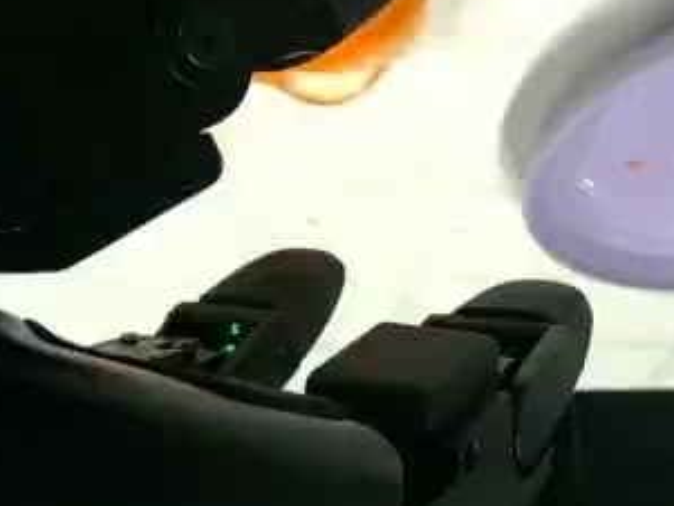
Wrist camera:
how far is the spot at column 607, row 278 from the spot at column 417, row 106 in real life
Report lengths in inches. Return JSON. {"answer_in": 5.2}
Judge whether the spot at column 368, row 50 lies more than 5 inches away from the camera. Return JSON. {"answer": true}
Which of the spot at column 392, row 86 and the spot at column 607, row 278 is at the front, depth-wise? Return JSON. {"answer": "spot at column 392, row 86"}
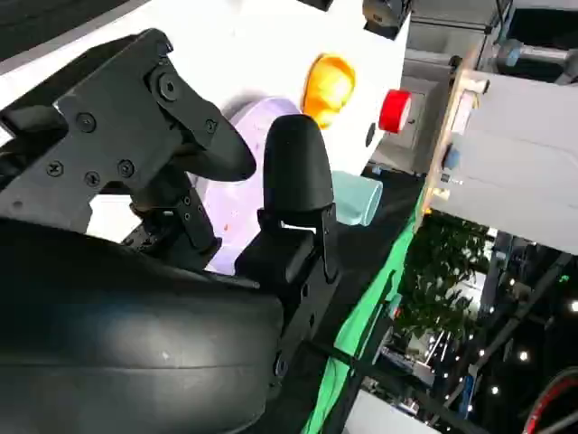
how far is the spot at column 330, row 92 from the plate at column 233, row 212 in real life
Report lengths in inches. Return JSON. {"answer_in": 8.1}
Judge whether the mug at column 357, row 198 lies more than 50 inches away from the camera. Return JSON. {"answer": false}
Which of the spot at column 433, row 104 and the plate at column 233, row 212 is at the front, depth-wise? Return JSON. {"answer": "plate at column 233, row 212"}
